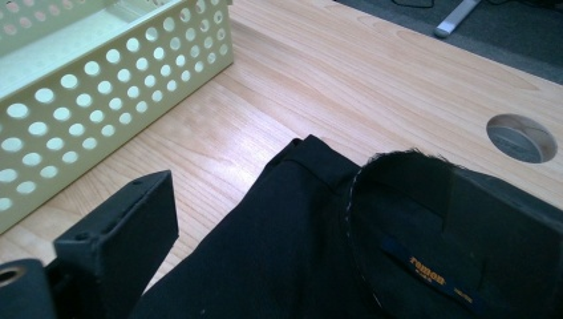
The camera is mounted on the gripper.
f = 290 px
**distance from camera to the spot at 328,99? A rough figure will do.**
around 0.26 m

**Find the depth of the spot at 405,262. A rough figure will do.**
around 0.16 m

**please estimate depth for the spot at 452,267
A rough figure will do.**
around 0.16 m

**What is the depth value of the spot at 392,99? A rough figure will do.**
around 0.25 m

**What's the depth of the spot at 59,182 in this frame? A rough figure will do.**
around 0.20 m

**Need depth of the spot at 112,157 from the camera. A rough figure will do.**
around 0.22 m

**Can you tell how far the spot at 312,193 is from the camera? A rough figure will do.**
around 0.17 m

**what's the real distance the spot at 112,157 to the spot at 452,267
A rough figure will do.**
around 0.24 m

